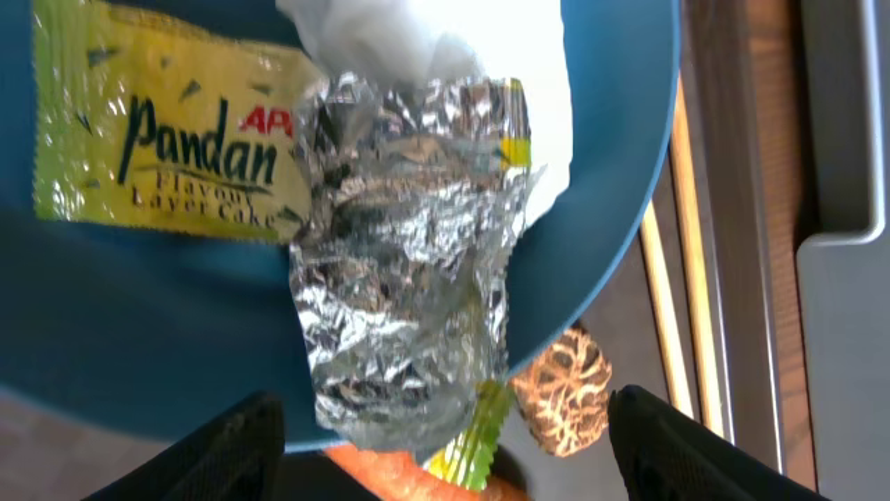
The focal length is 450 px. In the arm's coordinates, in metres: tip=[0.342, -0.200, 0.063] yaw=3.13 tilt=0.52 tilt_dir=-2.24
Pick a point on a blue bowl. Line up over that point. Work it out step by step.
Blue bowl: at (149, 331)
Spot straight below the gripper: (429, 393)
Offset right in the image ≈ -0.065 m
Offset up in the image ≈ 0.011 m
Image right, in the arm's axes = (cos(yaw), sin(yaw)) = (cos(3.13), sin(3.13)) = (-1.000, 0.012)
Image up, in the arm's axes = (-sin(yaw), cos(yaw)) = (-0.012, -1.000)
Move = offset right × image right + offset up × image up = -0.065 × (-1.000, 0.012) + 0.011 × (-0.012, -1.000) = (0.065, -0.012) m
Target = tip + move = (0.342, -0.200) + (0.065, -0.012) = (0.407, -0.212) m
Distance to move = √(0.065² + (-0.012)²) = 0.066 m
Lined up before moving (within 0.02 m)? 0.066 ≥ 0.02, so no
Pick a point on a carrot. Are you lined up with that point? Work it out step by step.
Carrot: at (387, 472)
Spot straight below the gripper: (429, 393)
Offset right in the image ≈ -0.003 m
Offset up in the image ≈ -0.037 m
Image right, in the arm's axes = (cos(yaw), sin(yaw)) = (cos(3.13), sin(3.13)) = (-1.000, 0.012)
Image up, in the arm's axes = (-sin(yaw), cos(yaw)) = (-0.012, -1.000)
Move = offset right × image right + offset up × image up = -0.003 × (-1.000, 0.012) + (-0.037) × (-0.012, -1.000) = (0.003, 0.037) m
Target = tip + move = (0.342, -0.200) + (0.003, 0.037) = (0.345, -0.163) m
Distance to move = √(0.003² + 0.037²) = 0.037 m
Lined up (within 0.02 m)? 0.037 ≥ 0.02, so no
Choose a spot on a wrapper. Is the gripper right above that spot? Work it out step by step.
Wrapper: at (412, 152)
Spot straight below the gripper: (429, 393)
Offset right in the image ≈ -0.003 m
Offset up in the image ≈ 0.057 m
Image right, in the arm's axes = (cos(yaw), sin(yaw)) = (cos(3.13), sin(3.13)) = (-1.000, 0.012)
Image up, in the arm's axes = (-sin(yaw), cos(yaw)) = (-0.012, -1.000)
Move = offset right × image right + offset up × image up = -0.003 × (-1.000, 0.012) + 0.057 × (-0.012, -1.000) = (0.002, -0.057) m
Target = tip + move = (0.342, -0.200) + (0.002, -0.057) = (0.344, -0.257) m
Distance to move = √(0.002² + (-0.057)²) = 0.057 m
Lined up (within 0.02 m)? 0.057 ≥ 0.02, so no
